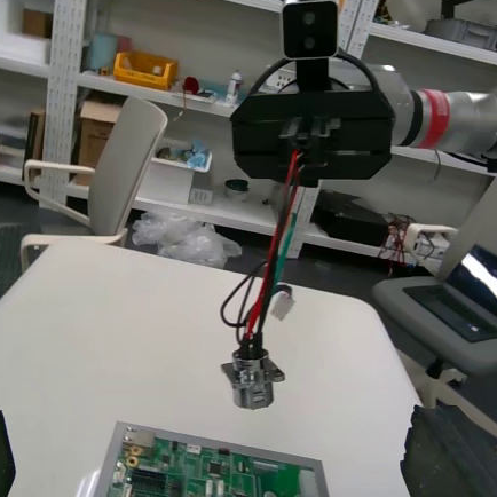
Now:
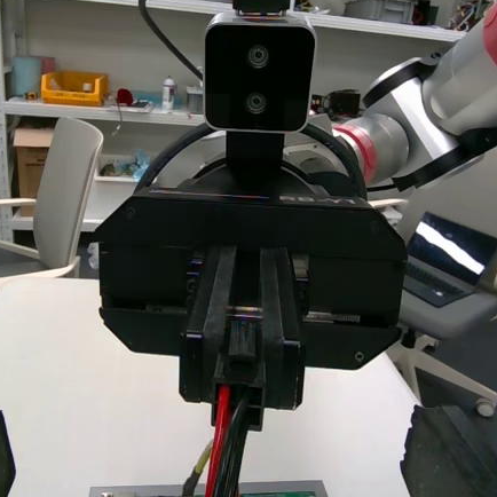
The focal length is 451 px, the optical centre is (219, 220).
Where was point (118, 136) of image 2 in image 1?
[179, 122]
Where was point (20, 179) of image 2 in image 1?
[81, 148]
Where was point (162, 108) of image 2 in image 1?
[225, 100]
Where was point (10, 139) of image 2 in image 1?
[78, 109]
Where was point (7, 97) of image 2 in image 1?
[81, 70]
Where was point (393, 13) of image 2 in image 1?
[476, 37]
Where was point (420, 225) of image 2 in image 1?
[467, 256]
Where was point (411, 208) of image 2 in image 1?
[460, 238]
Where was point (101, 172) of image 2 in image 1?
[157, 154]
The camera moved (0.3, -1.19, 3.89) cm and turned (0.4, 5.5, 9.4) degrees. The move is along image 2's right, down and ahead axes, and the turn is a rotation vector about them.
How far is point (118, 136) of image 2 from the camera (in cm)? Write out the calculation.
Same point in image 1: (179, 122)
Lens distortion: small
With the camera's turn undone = (179, 122) rotated by (-0.4, -5.5, -9.4) degrees = (120, 135)
Parallax in x = 120 − 118 = 2 px, too small to triangulate
Estimated depth ≈ 277.3 cm
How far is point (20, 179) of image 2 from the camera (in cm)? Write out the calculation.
Same point in image 1: (81, 148)
Lens distortion: small
With the camera's turn undone = (81, 148) rotated by (-0.4, -5.5, -9.4) degrees = (22, 177)
Parallax in x = 22 − 20 = 2 px, too small to triangulate
Estimated depth ≈ 248.8 cm
